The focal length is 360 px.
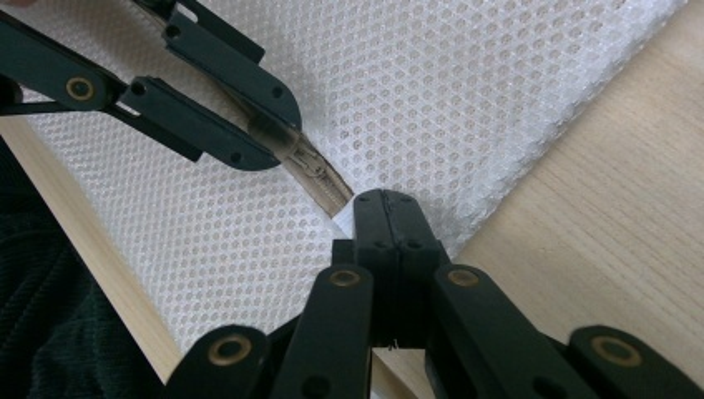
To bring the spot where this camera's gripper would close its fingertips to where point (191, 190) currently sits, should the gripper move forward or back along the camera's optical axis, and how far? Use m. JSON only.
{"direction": "forward", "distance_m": 0.023}

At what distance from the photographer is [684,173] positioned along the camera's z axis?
91mm

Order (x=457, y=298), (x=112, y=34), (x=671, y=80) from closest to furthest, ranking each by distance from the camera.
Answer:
(x=457, y=298) < (x=671, y=80) < (x=112, y=34)

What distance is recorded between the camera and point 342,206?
116mm

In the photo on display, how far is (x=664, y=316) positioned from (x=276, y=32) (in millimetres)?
143

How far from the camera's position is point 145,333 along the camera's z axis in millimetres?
143

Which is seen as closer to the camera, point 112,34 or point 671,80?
point 671,80

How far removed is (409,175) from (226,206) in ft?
0.218

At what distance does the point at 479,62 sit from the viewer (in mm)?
105

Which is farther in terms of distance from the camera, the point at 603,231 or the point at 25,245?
the point at 25,245

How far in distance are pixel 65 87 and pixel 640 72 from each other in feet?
0.463

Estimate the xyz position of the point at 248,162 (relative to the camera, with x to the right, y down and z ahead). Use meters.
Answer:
(-0.028, -0.010, 0.099)

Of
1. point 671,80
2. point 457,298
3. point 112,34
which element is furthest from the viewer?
point 112,34

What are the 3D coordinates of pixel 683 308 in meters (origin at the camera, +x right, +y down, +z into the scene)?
(0.082, 0.027, 0.089)

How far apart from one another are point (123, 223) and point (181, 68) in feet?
0.221

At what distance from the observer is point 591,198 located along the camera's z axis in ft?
0.317

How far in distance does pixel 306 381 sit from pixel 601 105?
10.2 centimetres

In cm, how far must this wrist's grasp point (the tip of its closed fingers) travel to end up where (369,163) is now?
1.8

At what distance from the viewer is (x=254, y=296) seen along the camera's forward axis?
12.5cm

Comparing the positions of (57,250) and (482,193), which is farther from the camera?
(57,250)

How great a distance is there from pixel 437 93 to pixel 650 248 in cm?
7.0

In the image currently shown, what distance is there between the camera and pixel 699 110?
9.0 cm

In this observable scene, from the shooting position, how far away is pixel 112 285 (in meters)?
0.150

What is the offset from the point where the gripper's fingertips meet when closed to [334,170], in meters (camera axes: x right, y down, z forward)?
(-0.014, -0.016, 0.006)

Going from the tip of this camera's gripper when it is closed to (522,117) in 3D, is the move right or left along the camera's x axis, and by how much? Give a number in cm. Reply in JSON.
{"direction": "right", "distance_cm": 3.9}

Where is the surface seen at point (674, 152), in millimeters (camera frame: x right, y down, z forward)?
(83, -12, 91)

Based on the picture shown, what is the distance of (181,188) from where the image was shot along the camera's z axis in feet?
0.448
